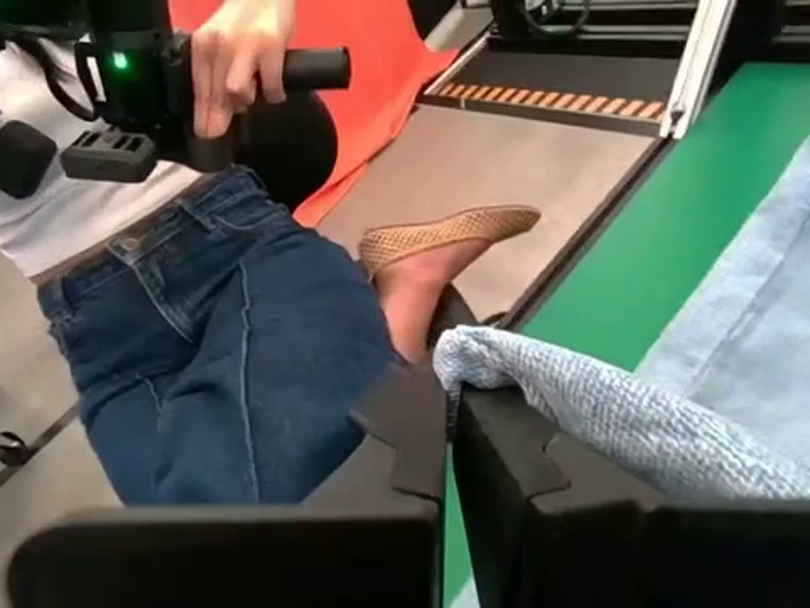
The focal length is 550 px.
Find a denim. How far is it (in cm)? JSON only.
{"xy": [267, 314], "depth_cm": 45.7}
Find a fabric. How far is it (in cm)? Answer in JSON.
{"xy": [365, 26], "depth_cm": 230.3}
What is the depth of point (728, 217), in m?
0.37
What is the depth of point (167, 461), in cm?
37.4
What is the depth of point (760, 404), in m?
0.28
